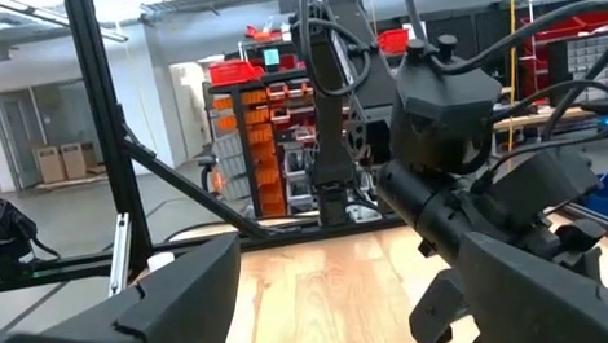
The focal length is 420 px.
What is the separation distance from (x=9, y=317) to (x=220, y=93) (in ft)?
6.492

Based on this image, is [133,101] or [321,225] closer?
[321,225]

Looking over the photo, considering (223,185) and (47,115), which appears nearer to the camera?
(223,185)

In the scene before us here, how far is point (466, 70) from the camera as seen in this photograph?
285 millimetres

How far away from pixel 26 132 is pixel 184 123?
182.7 centimetres

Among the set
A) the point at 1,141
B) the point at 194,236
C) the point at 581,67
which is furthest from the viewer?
the point at 1,141

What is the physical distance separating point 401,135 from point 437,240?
81mm

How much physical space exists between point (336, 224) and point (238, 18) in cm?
492.5

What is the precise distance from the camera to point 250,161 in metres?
2.853

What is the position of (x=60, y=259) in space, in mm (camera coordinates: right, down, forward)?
(-484, 175, 822)

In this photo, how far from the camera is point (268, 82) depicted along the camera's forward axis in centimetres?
262.1

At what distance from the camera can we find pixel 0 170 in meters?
4.909

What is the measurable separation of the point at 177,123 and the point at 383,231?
489.2 centimetres

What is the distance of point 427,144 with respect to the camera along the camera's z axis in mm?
295

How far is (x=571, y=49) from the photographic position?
2506 mm

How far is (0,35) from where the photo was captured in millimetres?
4751

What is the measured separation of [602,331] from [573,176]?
23.2 cm

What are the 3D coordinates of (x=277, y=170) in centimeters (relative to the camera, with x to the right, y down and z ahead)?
(-18.0, -0.9, 284.2)

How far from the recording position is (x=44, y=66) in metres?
4.896

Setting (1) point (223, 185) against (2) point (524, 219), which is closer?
(2) point (524, 219)

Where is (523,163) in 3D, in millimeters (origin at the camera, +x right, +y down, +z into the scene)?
(142, -5, 268)

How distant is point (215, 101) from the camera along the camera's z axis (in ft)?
9.409

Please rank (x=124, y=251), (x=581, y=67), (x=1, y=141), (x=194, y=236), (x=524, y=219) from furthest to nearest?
1. (x=1, y=141)
2. (x=581, y=67)
3. (x=194, y=236)
4. (x=124, y=251)
5. (x=524, y=219)
